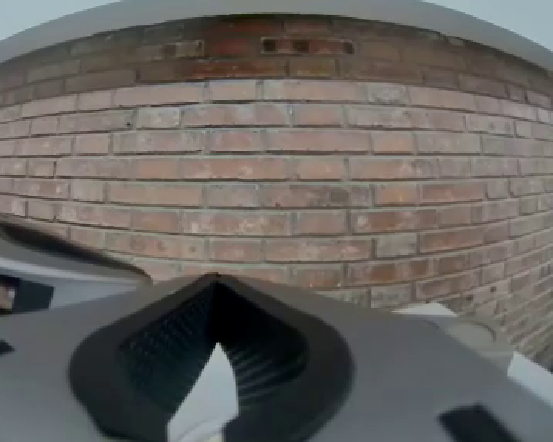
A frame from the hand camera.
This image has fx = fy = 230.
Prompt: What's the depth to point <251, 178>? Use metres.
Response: 0.474 m

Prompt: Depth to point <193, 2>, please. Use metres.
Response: 0.312 m

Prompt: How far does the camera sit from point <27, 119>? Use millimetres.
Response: 382 mm

